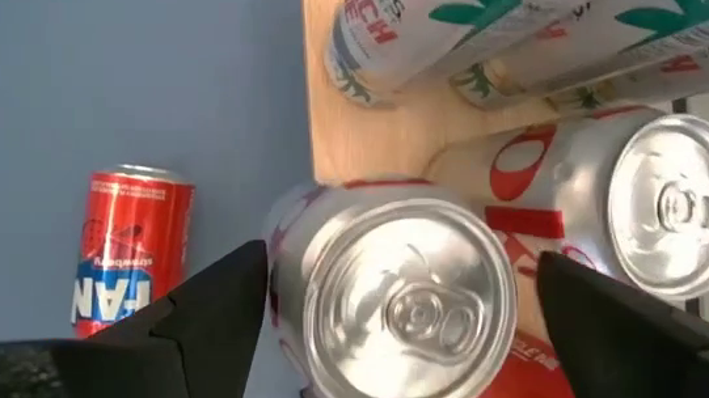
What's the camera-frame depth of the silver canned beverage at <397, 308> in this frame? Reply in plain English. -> Around 9.0 cm.
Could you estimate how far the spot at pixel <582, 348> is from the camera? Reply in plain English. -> Its depth is about 8.5 cm.
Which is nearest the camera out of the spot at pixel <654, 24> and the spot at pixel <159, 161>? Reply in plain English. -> the spot at pixel <654, 24>
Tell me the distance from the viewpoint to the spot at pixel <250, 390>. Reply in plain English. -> It's about 33.2 cm away.
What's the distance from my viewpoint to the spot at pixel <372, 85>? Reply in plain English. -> 18.2 cm.
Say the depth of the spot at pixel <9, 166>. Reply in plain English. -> I'd estimate 30.3 cm.
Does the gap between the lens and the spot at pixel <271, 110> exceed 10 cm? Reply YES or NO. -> YES.
